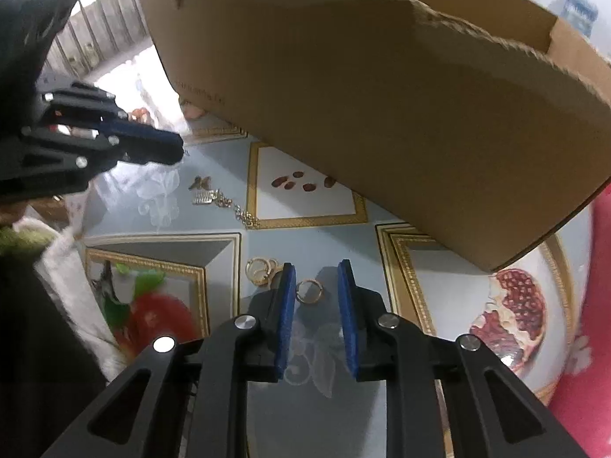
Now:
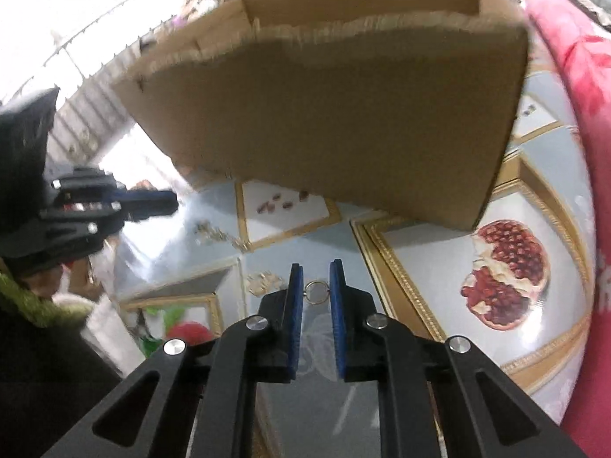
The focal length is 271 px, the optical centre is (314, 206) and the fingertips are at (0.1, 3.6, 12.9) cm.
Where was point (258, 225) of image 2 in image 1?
[270, 201]
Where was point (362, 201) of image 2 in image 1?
[394, 208]
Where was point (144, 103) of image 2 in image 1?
[174, 24]
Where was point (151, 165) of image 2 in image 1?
[146, 99]
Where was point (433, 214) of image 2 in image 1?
[465, 245]
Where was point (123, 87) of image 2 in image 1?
[155, 2]
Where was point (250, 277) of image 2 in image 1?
[250, 260]
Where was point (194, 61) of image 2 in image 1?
out of view
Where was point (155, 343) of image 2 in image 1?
[119, 307]
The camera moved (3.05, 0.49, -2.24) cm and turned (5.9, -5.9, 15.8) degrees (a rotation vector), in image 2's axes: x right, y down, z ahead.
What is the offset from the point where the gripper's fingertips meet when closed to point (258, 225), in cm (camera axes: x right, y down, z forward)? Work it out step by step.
In image 1: (270, 201)
Lens distortion: small
Without the rotation = (270, 201) rotated by (-5.9, 5.9, -15.8) degrees = (302, 237)
Parallax in x = 302 − 258 = 44 px
Pixels from centre = 302 − 314 = -12 px
Depth = (focal length × move right − pixels from centre × move ahead) / parallax = (271 × 3.05 − (-12) × (-2.24)) / 44 = (826.55 − 26.88) / 44 = 799.67 / 44 = 18.2 cm
Right of the camera = (x − centre x) × depth / focal length = (258 − 314) × 18.2 / 271 = -3.8 cm
Down from the camera = (y − centre y) × depth / focal length = (225 − 206) × 18.2 / 271 = 1.3 cm
From the fingertips = (right, down, depth) − fingertips = (-3.8, 1.3, 18.2) − (0.1, 3.6, 12.9) = (-3.9, -2.3, 5.3) cm
Would closing now pinch that exact spot? no
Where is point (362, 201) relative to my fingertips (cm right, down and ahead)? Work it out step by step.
In image 1: (394, 208)
Lens distortion: small
Without the rotation = (394, 208) rotated by (-5.9, 5.9, -15.8) degrees = (427, 210)
Parallax in x = 427 − 362 = 65 px
Pixels from centre = 427 − 314 = 113 px
Depth = (focal length × move right − pixels from centre × move ahead) / parallax = (271 × 3.05 − 113 × (-2.24)) / 65 = (826.55 − (-253.12)) / 65 = 1079.67 / 65 = 16.6 cm
Right of the camera = (x − centre x) × depth / focal length = (362 − 314) × 16.6 / 271 = 2.9 cm
Down from the camera = (y − centre y) × depth / focal length = (201 − 206) × 16.6 / 271 = -0.3 cm
From the fingertips = (right, down, depth) − fingertips = (2.9, -0.3, 16.6) − (0.1, 3.6, 12.9) = (2.8, -3.9, 3.7) cm
Would closing now pinch that exact spot? no
